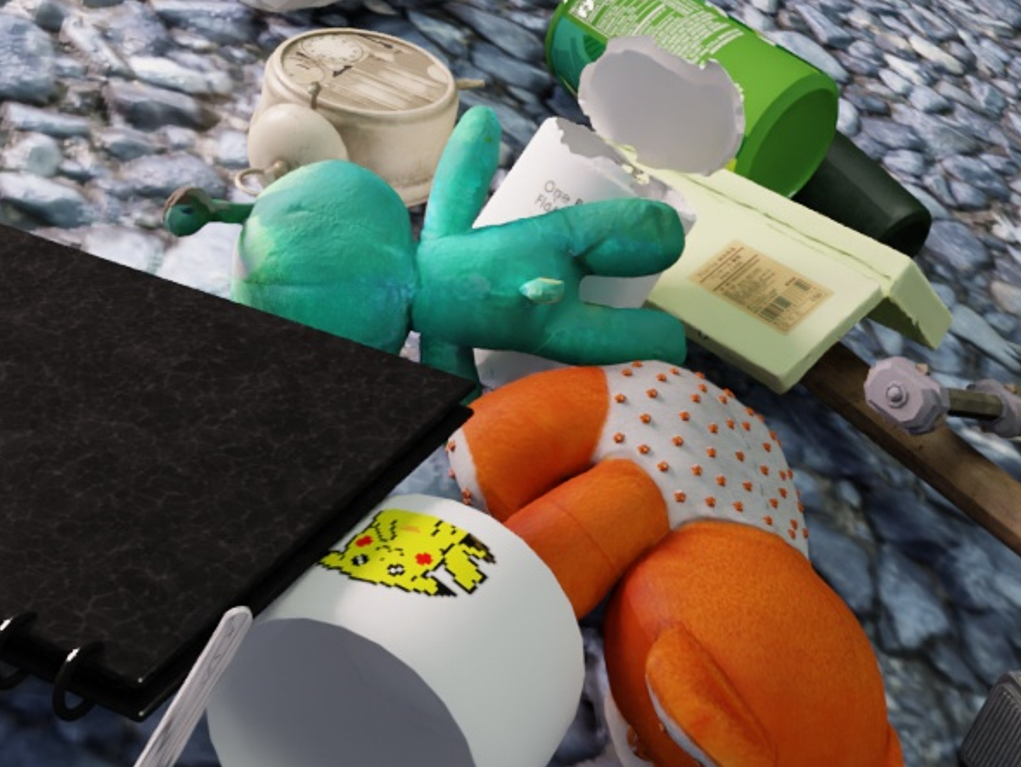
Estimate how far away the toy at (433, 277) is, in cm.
57.4
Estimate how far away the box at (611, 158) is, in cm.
64.3
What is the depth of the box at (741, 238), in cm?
71.4
